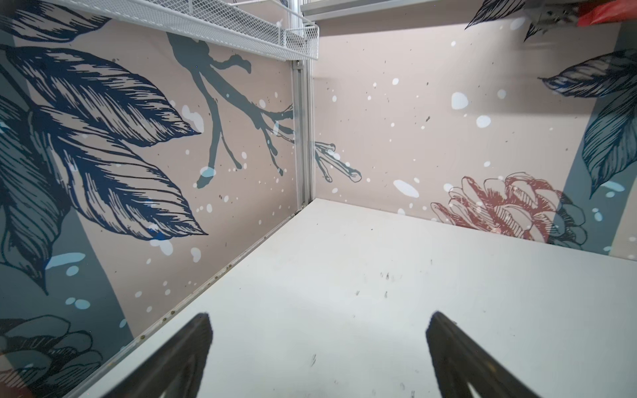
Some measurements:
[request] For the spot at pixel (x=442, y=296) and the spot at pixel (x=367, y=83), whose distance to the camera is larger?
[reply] The spot at pixel (x=367, y=83).
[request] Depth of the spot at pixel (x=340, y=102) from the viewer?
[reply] ~56.1 cm.
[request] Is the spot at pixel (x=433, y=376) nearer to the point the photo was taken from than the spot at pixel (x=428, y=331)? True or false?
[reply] False.
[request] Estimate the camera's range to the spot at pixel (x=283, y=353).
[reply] ~24.7 cm.
